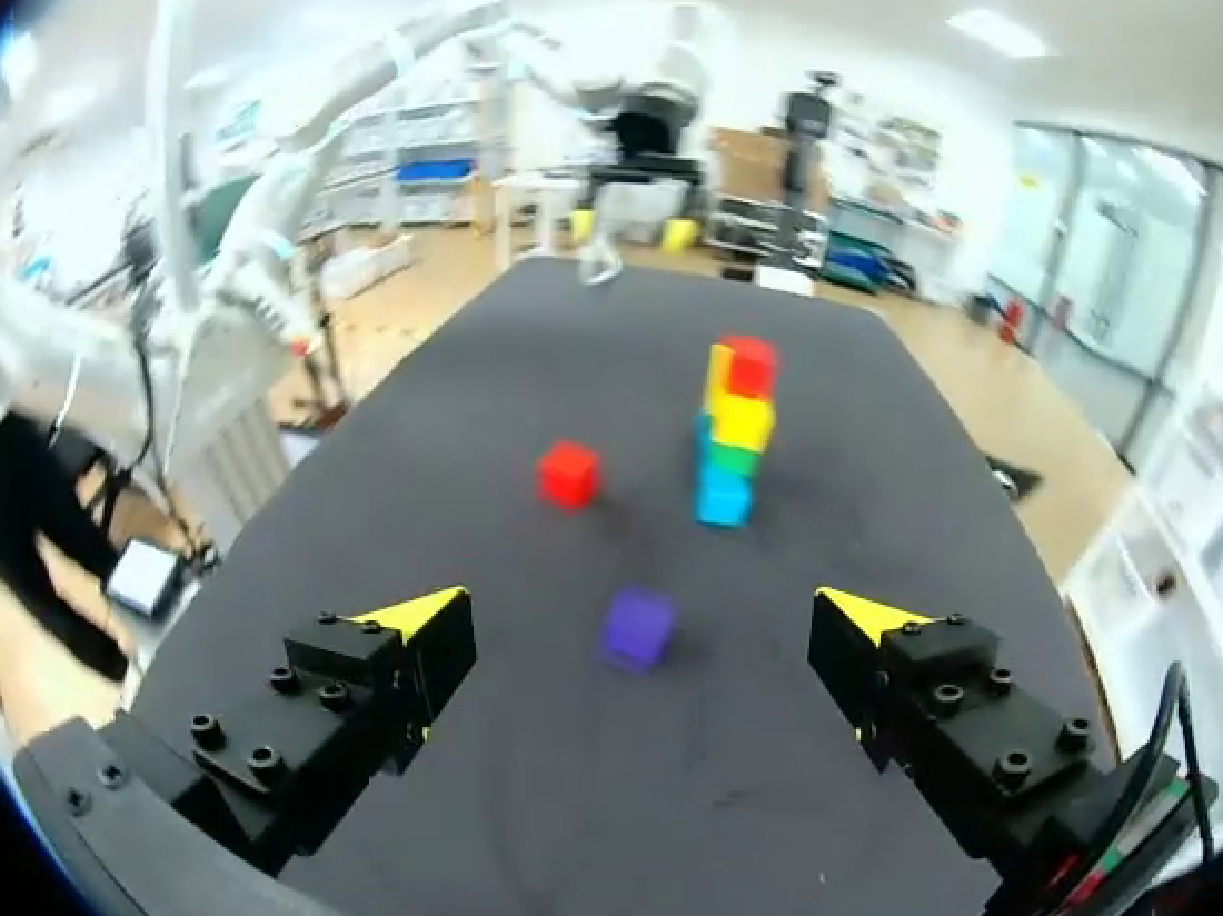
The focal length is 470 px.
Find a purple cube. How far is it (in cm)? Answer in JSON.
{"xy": [641, 614], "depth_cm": 23.1}
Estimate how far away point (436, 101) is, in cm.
357.2
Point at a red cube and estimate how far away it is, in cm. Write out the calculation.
Pixel: (568, 470)
Opposite edges: (568, 441), (568, 508)
Apparent size = 508 - 441 = 67 px
True size ≈ 4.8 cm
Depth = focal length * true size / apparent size = 470 * 4.8 / 67 = 33.7 cm
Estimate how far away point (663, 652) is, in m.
0.243
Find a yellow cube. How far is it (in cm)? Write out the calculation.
Pixel: (741, 419)
Opposite edges: (712, 414), (772, 428)
Apparent size = sqrt((772 - 712)^2 + (428 - 414)^2) = 62 px
True size ≈ 4.3 cm
Depth = focal length * true size / apparent size = 470 * 4.3 / 62 = 32.6 cm
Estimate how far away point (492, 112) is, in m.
3.666
